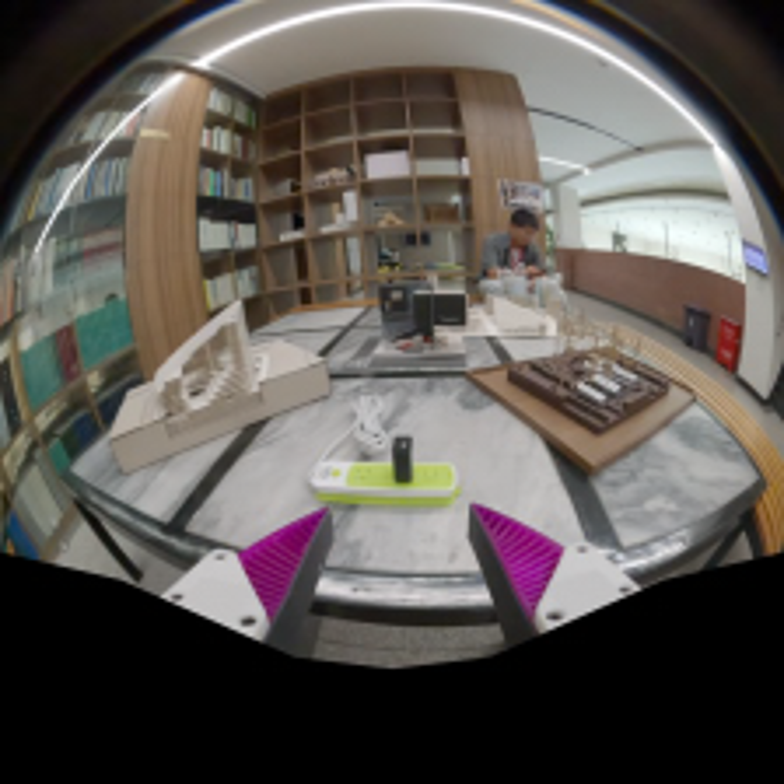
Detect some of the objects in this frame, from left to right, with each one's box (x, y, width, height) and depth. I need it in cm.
1. white architectural model: [108, 301, 221, 171], 58.8 cm
2. green white power strip: [312, 462, 146, 46], 38.3 cm
3. black plug adapter: [392, 438, 21, 45], 37.4 cm
4. white architectural model: [486, 294, 70, 42], 122.0 cm
5. brown architectural model: [508, 315, 160, 119], 55.3 cm

